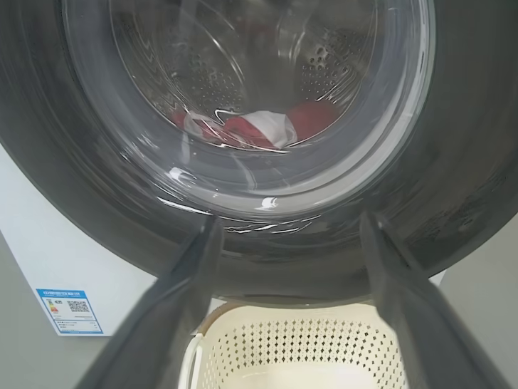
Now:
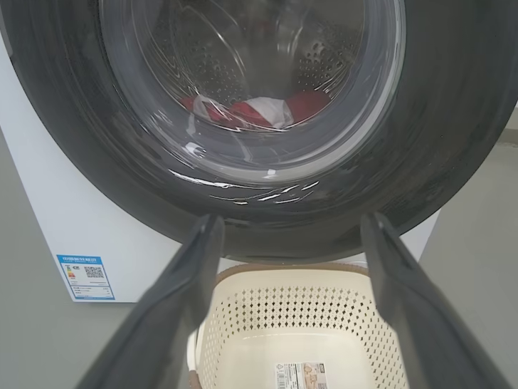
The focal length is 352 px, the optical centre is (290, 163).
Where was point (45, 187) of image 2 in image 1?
[18, 218]
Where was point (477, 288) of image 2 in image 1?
[497, 311]
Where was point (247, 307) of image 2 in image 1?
[248, 342]
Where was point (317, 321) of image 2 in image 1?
[325, 355]
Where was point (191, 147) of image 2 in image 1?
[175, 173]
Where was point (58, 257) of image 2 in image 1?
[38, 291]
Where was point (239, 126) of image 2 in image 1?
[236, 146]
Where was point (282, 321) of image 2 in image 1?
[286, 356]
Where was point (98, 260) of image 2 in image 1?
[82, 294]
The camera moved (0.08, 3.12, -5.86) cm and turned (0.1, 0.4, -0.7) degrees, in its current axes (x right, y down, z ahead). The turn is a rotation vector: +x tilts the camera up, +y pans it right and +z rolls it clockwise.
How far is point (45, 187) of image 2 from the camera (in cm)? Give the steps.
Same point in image 1: (18, 218)
Lens distortion: too large to triangulate
Estimated depth ≈ 48.5 cm
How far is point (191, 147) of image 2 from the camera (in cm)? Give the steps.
Same point in image 1: (175, 173)
Lens distortion: small
With the camera's turn undone = (175, 173) rotated by (-0.1, -0.4, 0.7) degrees = (172, 172)
Disparity in y = 172 − 147 = 25 px
Pixels from centre = 172 − 163 = 9 px
Depth = (focal length × move down − pixels from centre × move ahead) ÷ disparity = (352 × 3.12 − 9 × (-5.86)) ÷ 25 = (1098.24 − (-52.74)) ÷ 25 = 1150.98 ÷ 25 = 46.0 cm
